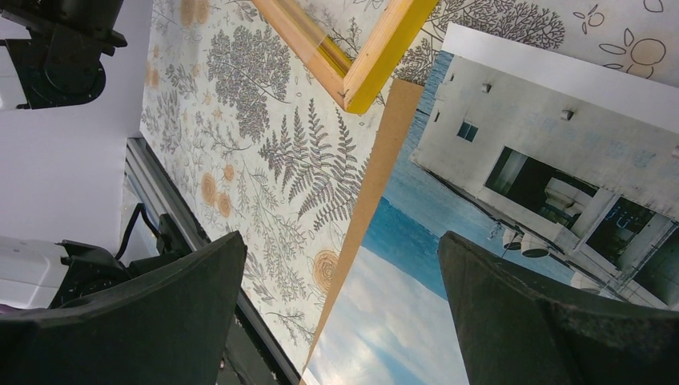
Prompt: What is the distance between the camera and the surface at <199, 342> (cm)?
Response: ~10.3 cm

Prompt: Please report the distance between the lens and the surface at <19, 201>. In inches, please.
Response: ~22.6 in

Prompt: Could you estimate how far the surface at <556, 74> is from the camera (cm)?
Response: ~15.2 cm

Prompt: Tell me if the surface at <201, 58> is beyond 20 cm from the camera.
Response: yes

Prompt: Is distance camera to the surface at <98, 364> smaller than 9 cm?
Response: yes

